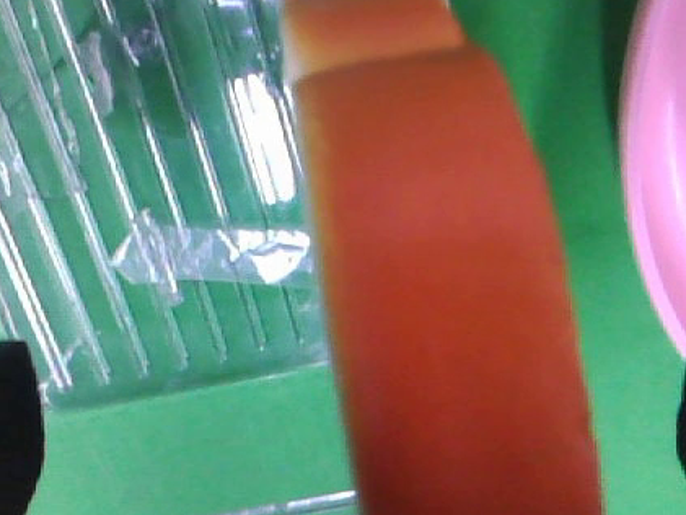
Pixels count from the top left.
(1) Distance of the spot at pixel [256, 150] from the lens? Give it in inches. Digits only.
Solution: 7.7
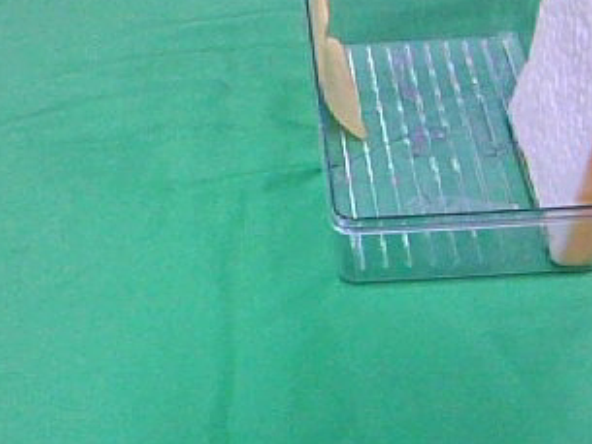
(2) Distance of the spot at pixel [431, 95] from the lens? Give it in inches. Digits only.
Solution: 20.9
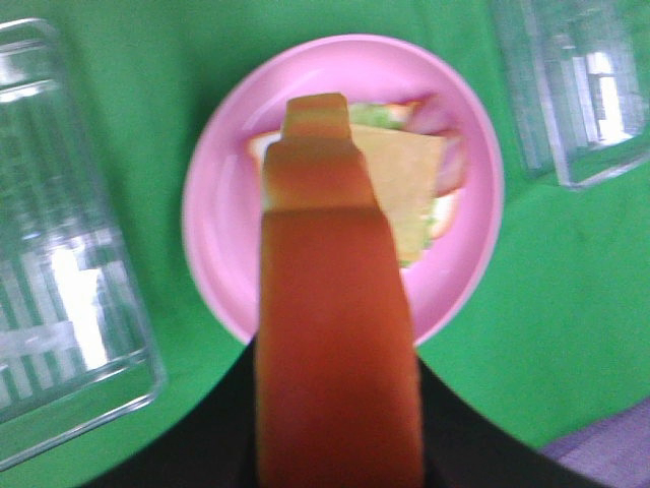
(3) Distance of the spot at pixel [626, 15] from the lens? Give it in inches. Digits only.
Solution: 15.8
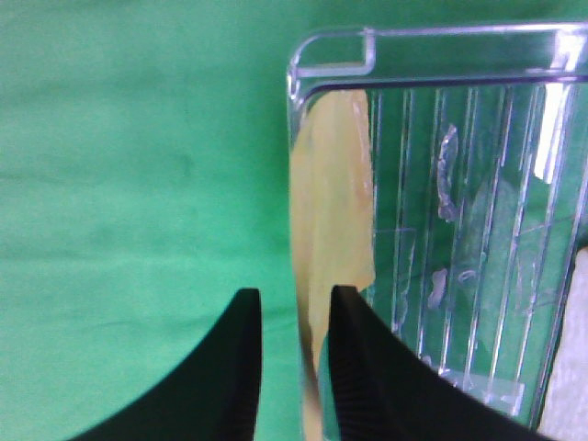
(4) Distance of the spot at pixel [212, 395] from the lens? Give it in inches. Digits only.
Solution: 3.0
